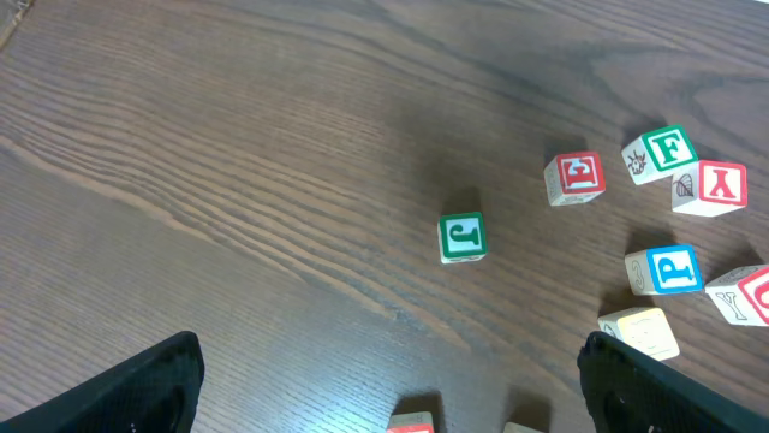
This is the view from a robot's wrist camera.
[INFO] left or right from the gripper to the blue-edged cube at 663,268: Right.
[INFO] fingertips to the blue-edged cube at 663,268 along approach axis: 5.6in.
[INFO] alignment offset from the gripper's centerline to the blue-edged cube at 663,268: Right: 7.1in, down: 2.7in.
